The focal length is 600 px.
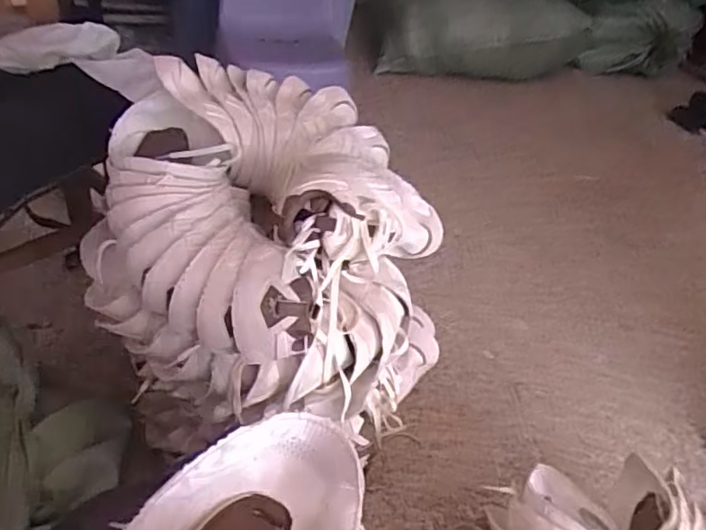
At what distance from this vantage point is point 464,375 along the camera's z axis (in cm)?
118.6

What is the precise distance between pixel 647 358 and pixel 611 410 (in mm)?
189

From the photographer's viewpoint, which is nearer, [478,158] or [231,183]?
[231,183]

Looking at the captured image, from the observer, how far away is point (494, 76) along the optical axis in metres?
2.01

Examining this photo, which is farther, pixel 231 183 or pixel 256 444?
pixel 231 183

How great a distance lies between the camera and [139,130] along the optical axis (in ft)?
2.55

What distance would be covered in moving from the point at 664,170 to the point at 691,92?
0.45 m

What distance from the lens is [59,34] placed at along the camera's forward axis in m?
1.44

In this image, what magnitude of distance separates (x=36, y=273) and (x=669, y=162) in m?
1.84

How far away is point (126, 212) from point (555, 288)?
40.96 inches

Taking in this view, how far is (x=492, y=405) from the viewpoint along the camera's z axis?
1.16m

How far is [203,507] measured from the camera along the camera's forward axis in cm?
40.8

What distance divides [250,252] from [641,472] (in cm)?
65.1

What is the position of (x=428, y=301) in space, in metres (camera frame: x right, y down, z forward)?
(0.160, 0.078, 1.316)

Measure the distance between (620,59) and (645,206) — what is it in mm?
686

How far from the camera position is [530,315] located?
134.1cm

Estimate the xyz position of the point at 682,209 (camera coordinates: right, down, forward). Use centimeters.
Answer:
(91.6, -15.6, 174.4)

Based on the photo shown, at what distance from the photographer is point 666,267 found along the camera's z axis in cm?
152.6

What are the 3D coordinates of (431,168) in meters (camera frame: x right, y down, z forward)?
(0.209, -0.261, 1.645)

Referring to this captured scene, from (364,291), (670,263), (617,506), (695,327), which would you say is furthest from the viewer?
(670,263)

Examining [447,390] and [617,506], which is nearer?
[617,506]

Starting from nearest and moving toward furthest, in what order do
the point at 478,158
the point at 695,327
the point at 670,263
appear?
the point at 695,327, the point at 670,263, the point at 478,158

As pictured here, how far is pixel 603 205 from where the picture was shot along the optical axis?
170.0cm
